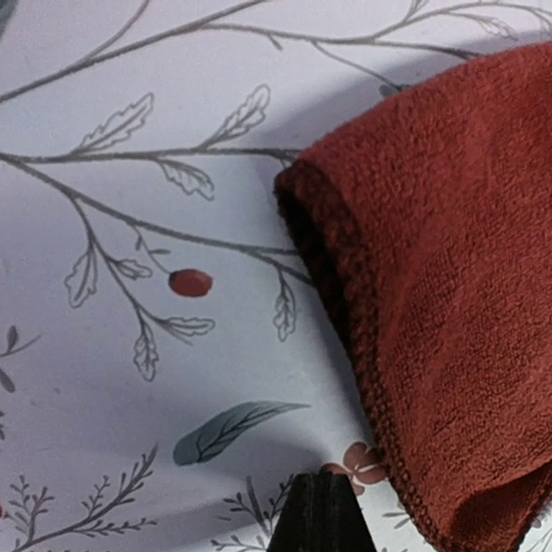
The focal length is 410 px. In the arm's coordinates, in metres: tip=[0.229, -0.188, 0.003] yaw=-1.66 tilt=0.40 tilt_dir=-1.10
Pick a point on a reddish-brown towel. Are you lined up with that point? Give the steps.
Reddish-brown towel: at (496, 229)
Going straight down, the gripper lands at: (318, 486)
Gap right in the picture ≈ 0.042 m
Gap up in the picture ≈ 0.063 m
Picture right, in the arm's axes = (cos(yaw), sin(yaw)) = (cos(-1.66), sin(-1.66)) = (-0.089, -0.996)
Picture up, in the arm's axes = (-sin(yaw), cos(yaw)) = (0.996, -0.089)
Move = gap right · picture right + gap up · picture up = 0.042 · (-0.089, -0.996) + 0.063 · (0.996, -0.089) = (0.059, -0.047) m
New position = tip + move = (0.229, -0.188) + (0.059, -0.047) = (0.288, -0.235) m
Distance to move = √(0.059² + (-0.047)²) = 0.075 m
Lined up (within 0.02 m)? 0.075 ≥ 0.02, so no
